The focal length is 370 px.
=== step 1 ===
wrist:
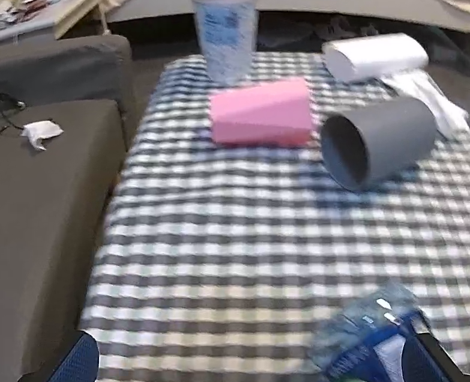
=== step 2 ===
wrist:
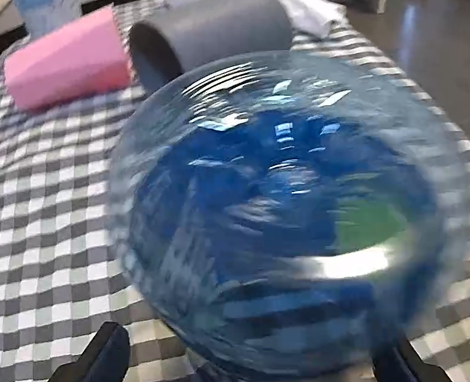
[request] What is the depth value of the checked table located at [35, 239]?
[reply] About 18.4 centimeters.
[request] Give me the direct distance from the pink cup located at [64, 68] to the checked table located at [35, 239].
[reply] About 13.3 centimeters.
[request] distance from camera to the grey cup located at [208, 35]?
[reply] About 21.0 centimeters.
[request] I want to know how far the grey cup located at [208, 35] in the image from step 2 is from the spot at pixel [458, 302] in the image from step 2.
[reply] About 19.9 centimeters.
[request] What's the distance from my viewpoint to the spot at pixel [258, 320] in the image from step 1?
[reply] About 24.0 centimeters.
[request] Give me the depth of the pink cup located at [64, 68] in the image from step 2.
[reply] About 24.3 centimeters.
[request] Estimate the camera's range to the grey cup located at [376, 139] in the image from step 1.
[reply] About 28.2 centimeters.
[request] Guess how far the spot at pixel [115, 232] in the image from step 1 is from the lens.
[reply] About 29.9 centimeters.
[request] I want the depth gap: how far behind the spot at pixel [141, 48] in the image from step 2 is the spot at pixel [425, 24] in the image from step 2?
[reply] About 132.0 centimeters.
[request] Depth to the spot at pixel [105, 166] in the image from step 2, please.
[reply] About 21.8 centimeters.
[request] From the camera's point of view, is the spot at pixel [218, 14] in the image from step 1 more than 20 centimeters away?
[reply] Yep.
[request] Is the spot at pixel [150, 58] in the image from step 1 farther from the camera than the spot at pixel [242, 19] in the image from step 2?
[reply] Yep.
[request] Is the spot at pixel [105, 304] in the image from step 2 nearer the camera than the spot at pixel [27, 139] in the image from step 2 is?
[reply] Yep.
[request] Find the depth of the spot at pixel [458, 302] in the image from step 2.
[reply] About 14.4 centimeters.
